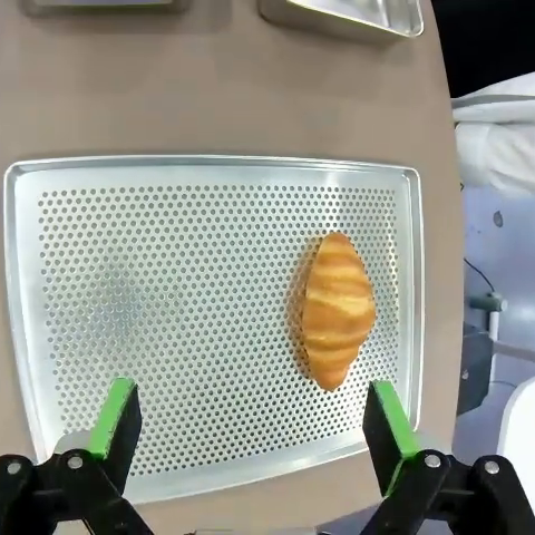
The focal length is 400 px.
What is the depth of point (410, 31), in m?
0.36
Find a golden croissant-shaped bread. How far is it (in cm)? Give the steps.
Pixel: (338, 307)
Edges: (338, 233), (338, 386)
Span in pixels = 386 − 233 = 153 px
Physical span ≈ 14.2 cm
Depth = focal length × physical span ÷ span in pixels = 400 × 14.2 ÷ 153 = 37.1 cm
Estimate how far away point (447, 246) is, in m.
0.44
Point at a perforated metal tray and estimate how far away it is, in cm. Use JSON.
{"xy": [155, 268], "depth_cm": 33.3}
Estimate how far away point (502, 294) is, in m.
1.76
